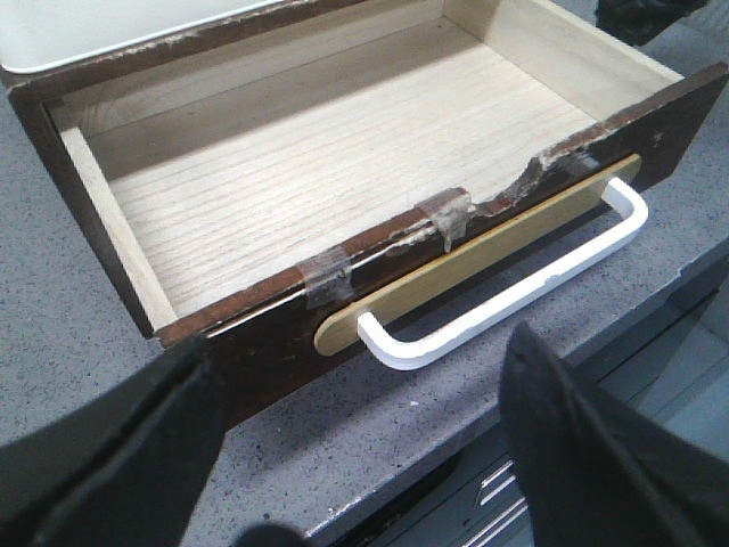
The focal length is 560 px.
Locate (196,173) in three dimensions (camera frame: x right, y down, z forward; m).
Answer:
(-0.109, -0.048, 0.363)

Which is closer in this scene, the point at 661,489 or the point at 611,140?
the point at 661,489

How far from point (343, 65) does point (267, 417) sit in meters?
0.265

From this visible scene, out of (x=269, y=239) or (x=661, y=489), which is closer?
(x=661, y=489)

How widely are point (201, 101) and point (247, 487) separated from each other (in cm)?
26.4

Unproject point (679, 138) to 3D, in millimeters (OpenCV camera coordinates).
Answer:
(179, -63, 322)

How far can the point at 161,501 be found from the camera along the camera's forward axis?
8.8 centimetres

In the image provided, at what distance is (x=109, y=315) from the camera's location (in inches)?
17.00

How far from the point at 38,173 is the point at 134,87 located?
0.242 meters

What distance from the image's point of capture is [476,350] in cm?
40.0

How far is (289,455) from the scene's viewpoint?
0.354 meters

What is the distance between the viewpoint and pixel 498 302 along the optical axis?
246 millimetres

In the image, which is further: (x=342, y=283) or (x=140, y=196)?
(x=140, y=196)

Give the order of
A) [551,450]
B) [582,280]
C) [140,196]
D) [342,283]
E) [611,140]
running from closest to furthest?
[551,450]
[342,283]
[611,140]
[140,196]
[582,280]

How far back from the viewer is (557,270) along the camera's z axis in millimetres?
257

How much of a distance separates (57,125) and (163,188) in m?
0.075

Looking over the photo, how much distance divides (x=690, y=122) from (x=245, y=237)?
0.262 m

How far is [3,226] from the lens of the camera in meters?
0.503

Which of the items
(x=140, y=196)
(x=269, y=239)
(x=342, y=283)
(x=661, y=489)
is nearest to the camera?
(x=661, y=489)

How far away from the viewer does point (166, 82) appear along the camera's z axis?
0.387 meters

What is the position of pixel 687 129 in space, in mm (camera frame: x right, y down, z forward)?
(183, -68, 320)

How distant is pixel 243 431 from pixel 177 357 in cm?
29.1

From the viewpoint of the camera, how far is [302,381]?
257mm
